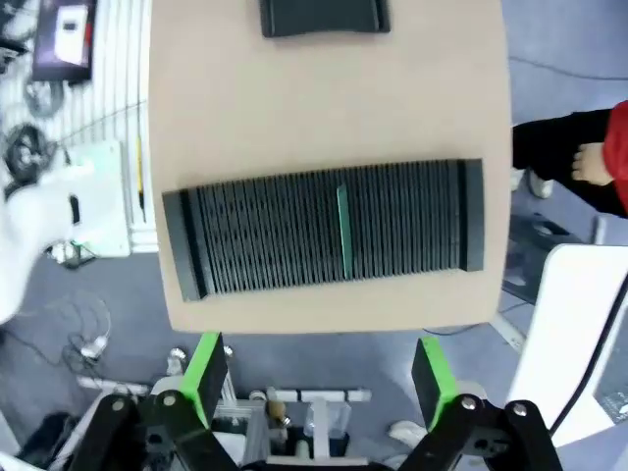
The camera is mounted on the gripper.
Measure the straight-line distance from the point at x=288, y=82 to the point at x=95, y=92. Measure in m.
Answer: Just about 0.455 m.
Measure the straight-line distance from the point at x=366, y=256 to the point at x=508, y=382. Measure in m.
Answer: Just about 1.796 m.
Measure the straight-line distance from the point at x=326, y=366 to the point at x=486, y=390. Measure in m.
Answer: Just about 0.986 m.
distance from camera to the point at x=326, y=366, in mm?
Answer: 1610 mm or so.
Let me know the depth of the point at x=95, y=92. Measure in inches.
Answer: Close to 23.7 in.
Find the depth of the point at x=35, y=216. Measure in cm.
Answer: That's 41.9 cm.
